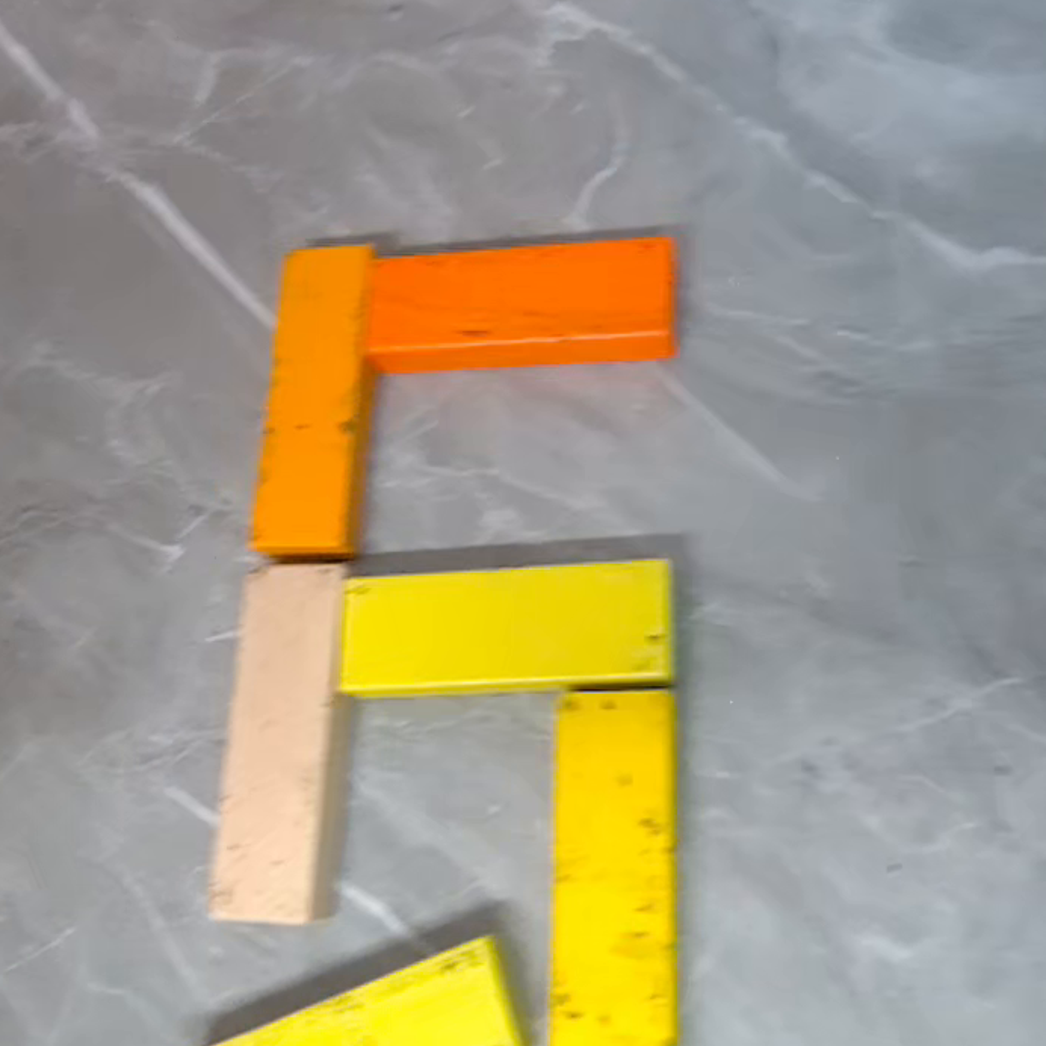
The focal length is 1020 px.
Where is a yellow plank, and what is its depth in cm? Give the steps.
Position in the image: (611, 1004)
Endpoints: (553, 897), (674, 897)
Apparent size = 674 - 553 = 121 px
Real size: about 3.0 cm
Distance = focal length * real size / apparent size = 1020 * 3.0 / 121 = 25.3 cm
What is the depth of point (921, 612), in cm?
26.5
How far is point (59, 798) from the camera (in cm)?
30.1
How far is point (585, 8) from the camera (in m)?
0.33
